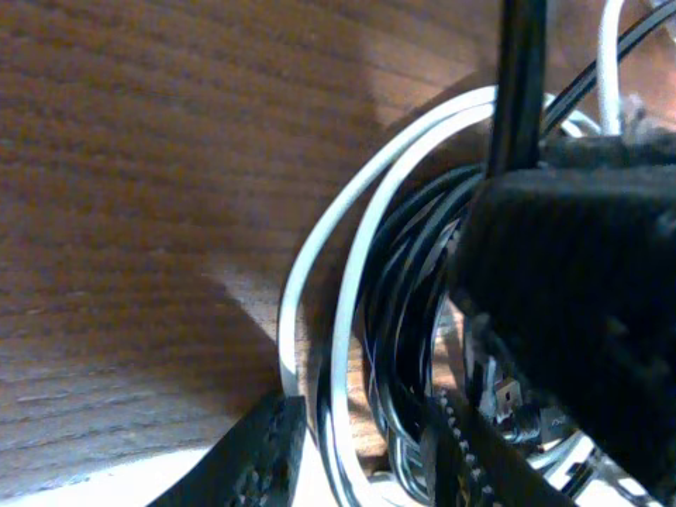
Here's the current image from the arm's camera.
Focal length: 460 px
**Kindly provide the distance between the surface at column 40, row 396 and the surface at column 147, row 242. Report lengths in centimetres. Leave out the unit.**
2.8

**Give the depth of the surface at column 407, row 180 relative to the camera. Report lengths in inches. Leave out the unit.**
3.6

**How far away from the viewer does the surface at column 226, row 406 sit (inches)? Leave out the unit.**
3.5

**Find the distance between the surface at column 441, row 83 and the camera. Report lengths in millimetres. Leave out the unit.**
88

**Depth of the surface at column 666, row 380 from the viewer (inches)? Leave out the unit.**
1.6

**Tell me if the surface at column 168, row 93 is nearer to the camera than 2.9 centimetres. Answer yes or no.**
no

